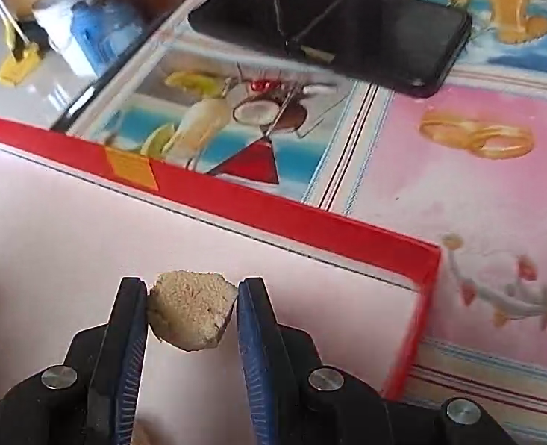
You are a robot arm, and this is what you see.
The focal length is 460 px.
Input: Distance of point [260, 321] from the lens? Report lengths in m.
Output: Its depth is about 0.103 m.
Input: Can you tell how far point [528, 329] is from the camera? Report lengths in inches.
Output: Its depth is about 5.4 in.
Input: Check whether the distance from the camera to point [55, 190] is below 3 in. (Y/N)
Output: N
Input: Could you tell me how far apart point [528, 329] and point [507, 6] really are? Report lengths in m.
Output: My estimate is 0.201 m.
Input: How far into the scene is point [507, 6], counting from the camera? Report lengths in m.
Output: Looks like 0.236 m.
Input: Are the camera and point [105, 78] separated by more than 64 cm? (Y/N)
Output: N
